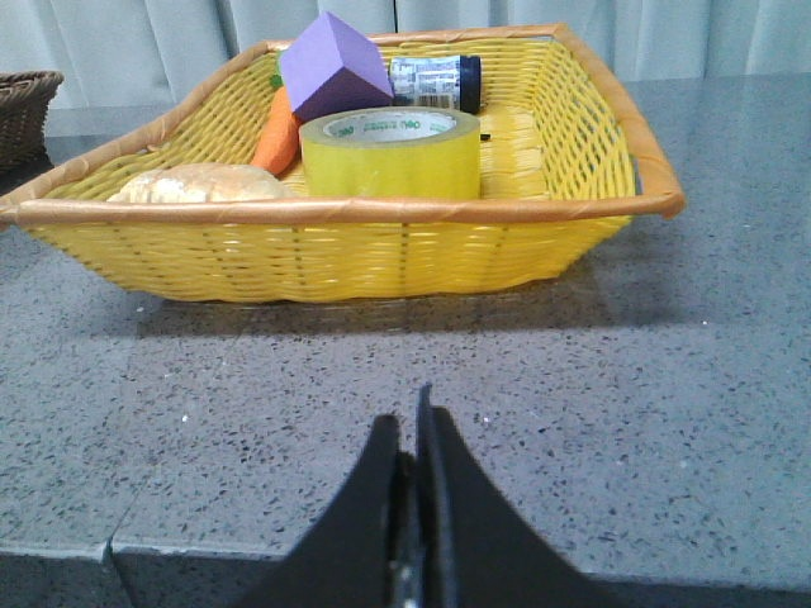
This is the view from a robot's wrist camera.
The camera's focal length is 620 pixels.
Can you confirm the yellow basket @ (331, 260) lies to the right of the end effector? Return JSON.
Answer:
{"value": false}
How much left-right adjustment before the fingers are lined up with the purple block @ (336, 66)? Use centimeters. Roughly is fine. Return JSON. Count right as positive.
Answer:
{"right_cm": -5}
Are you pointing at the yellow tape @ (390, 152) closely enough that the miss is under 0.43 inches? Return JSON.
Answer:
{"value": false}
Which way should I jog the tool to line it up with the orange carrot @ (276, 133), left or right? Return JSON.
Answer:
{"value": "left"}
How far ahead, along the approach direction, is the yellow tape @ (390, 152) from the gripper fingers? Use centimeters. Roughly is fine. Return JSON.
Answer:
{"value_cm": 24}
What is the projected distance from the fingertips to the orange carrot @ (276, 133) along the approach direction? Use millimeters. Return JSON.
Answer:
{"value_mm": 383}
